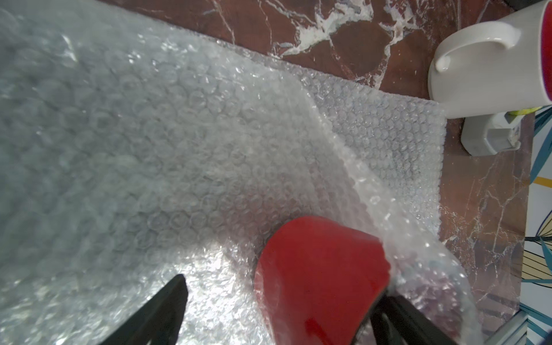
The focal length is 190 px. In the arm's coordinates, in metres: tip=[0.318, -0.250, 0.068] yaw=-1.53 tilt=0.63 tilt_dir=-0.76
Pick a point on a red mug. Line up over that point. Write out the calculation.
Red mug: pixel (323, 275)
Going straight down, the gripper lands at: (243, 243)
Error right in the image ≈ 0.016 m
Error up in the image ≈ 0.006 m (as if seen from straight overhead; perspective puts the point's pixel below the landing spot)
Image right, in the arm's axes = (cos(yaw), sin(yaw)) = (cos(-1.53), sin(-1.53)) = (0.041, -0.999)
Image up, in the arm's axes = (-sin(yaw), cos(yaw)) = (0.999, 0.041)
Move = error right × image right + error up × image up = 0.016 × (0.041, -0.999) + 0.006 × (0.999, 0.041) = (0.007, -0.016) m
Target = tip + move = (0.318, -0.250) + (0.007, -0.016) = (0.325, -0.266) m
Length of the move = √(0.007² + (-0.016)²) = 0.017 m
Lined up before the move (within 0.02 m)? 0.017 < 0.02, so yes
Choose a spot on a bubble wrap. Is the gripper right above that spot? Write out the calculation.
Bubble wrap: pixel (178, 135)
Going straight down, the gripper lands at: (243, 243)
Error right in the image ≈ -0.040 m
Error up in the image ≈ 0.071 m
Image right, in the arm's axes = (cos(yaw), sin(yaw)) = (cos(-1.53), sin(-1.53)) = (0.041, -0.999)
Image up, in the arm's axes = (-sin(yaw), cos(yaw)) = (0.999, 0.041)
Move = error right × image right + error up × image up = -0.040 × (0.041, -0.999) + 0.071 × (0.999, 0.041) = (0.069, 0.043) m
Target = tip + move = (0.318, -0.250) + (0.069, 0.043) = (0.387, -0.207) m
Length of the move = √(0.069² + 0.043²) = 0.081 m
Lined up (within 0.02 m)? 0.081 ≥ 0.02, so no
